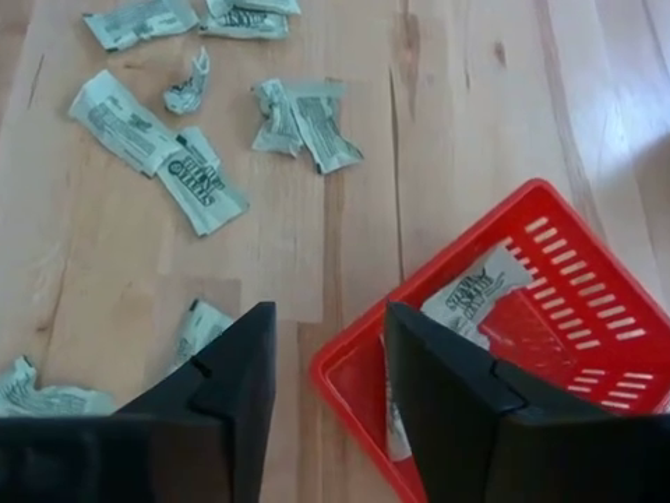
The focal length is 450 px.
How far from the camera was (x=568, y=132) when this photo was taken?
0.32 metres

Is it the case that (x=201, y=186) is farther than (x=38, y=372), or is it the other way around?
(x=201, y=186)

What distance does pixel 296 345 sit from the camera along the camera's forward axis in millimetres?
232

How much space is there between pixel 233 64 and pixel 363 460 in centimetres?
23.3

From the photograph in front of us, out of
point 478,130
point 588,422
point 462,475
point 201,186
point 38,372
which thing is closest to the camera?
point 588,422

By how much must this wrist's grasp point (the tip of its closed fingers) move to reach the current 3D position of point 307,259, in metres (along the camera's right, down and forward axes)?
(-0.017, -0.014, 0.137)

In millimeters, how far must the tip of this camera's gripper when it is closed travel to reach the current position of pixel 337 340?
74

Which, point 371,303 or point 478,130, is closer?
point 371,303

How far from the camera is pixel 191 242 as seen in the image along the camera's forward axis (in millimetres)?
234

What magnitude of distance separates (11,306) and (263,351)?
0.19 metres

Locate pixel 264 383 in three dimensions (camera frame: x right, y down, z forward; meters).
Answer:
(-0.013, 0.024, 0.081)

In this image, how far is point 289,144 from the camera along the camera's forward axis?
260 millimetres

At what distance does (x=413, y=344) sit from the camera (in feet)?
0.31

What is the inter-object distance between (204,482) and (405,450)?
0.20 m

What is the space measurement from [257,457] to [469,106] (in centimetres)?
28.2

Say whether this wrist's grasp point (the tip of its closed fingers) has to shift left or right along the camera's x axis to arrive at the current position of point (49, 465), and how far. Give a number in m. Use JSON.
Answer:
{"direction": "left", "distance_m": 0.024}

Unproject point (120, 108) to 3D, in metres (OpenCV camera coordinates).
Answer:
(-0.119, -0.079, 0.242)

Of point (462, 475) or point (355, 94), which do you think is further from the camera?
point (355, 94)

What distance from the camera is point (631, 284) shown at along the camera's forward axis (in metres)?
0.23

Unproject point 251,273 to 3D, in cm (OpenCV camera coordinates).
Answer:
(-4.4, 1.1, 23.7)

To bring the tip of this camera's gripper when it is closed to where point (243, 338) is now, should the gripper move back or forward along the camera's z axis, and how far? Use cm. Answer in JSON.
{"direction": "back", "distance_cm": 2.7}

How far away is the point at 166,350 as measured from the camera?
21.5cm

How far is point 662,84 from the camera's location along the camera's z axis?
0.36 meters

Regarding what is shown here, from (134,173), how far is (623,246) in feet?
0.99

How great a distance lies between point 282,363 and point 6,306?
0.14 metres

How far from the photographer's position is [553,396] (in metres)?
0.07

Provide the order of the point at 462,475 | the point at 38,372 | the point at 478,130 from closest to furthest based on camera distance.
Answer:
1. the point at 462,475
2. the point at 38,372
3. the point at 478,130
